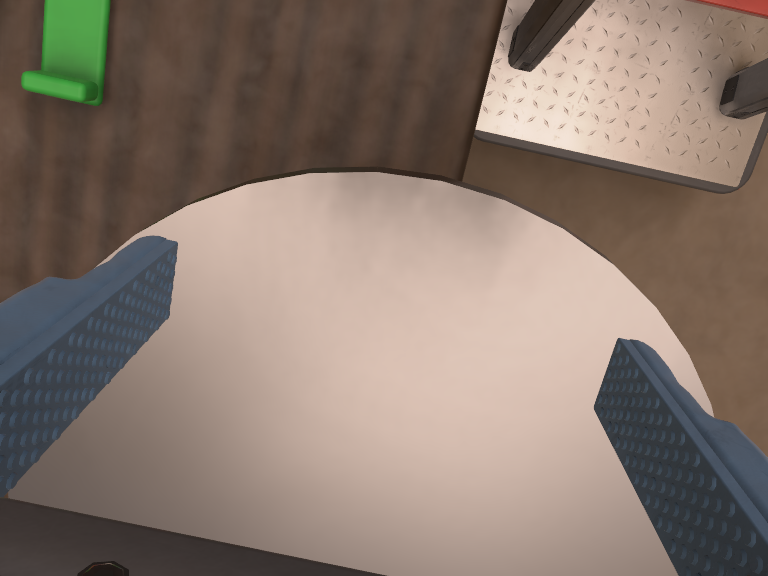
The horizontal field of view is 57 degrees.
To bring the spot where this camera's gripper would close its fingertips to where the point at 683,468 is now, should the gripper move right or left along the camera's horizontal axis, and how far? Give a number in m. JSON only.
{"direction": "right", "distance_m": 0.062}

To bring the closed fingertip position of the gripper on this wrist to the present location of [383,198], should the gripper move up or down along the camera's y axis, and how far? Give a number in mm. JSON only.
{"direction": "up", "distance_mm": 50}

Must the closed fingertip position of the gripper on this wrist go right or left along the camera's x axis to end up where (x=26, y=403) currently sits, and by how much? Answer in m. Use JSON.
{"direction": "left", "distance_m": 0.065}

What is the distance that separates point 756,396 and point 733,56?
2.640 ft

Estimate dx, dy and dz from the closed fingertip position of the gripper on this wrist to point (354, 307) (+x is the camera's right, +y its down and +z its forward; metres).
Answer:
(-0.015, -0.003, 0.110)

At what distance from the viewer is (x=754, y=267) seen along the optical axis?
5.021 feet

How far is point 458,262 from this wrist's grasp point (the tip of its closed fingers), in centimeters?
10.9

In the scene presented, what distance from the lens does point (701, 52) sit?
122.1 cm

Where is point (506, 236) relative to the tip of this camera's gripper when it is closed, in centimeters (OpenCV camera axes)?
(5.1, -3.4, 9.9)

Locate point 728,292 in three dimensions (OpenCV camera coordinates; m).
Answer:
(0.754, 0.010, 1.551)

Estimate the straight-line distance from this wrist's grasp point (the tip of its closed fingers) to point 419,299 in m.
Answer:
0.109

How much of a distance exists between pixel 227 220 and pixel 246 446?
0.110 m

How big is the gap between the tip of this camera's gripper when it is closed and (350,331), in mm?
115

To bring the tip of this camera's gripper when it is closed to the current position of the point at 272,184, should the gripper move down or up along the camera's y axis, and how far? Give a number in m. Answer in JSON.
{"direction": "up", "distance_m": 0.056}

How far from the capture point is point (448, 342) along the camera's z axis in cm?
32.1

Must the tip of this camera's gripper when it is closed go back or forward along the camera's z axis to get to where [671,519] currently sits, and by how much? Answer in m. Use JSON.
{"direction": "back", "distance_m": 0.055}

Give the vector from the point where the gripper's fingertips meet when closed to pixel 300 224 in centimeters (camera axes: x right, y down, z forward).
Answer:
(-3.9, -3.9, 10.1)

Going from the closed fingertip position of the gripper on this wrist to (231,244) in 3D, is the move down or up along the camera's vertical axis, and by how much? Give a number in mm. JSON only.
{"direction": "up", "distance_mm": 31}

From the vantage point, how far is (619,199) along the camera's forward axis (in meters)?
1.497

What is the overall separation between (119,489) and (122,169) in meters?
0.440
